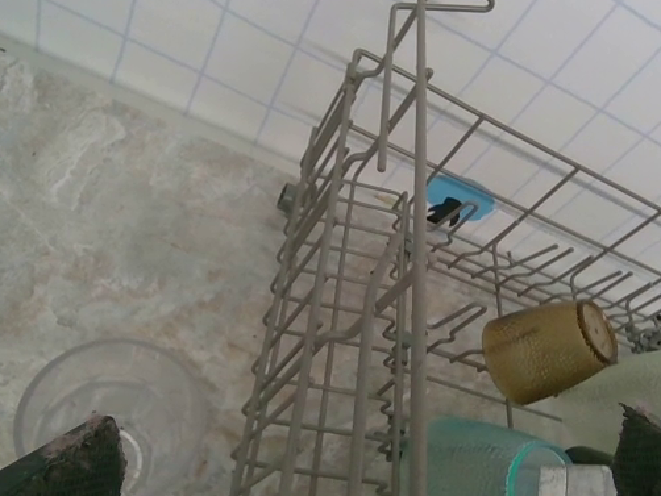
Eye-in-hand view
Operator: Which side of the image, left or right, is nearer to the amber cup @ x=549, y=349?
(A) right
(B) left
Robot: A
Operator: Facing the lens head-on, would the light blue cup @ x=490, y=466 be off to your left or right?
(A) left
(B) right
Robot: A
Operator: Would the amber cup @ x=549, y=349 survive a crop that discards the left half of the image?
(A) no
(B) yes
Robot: B
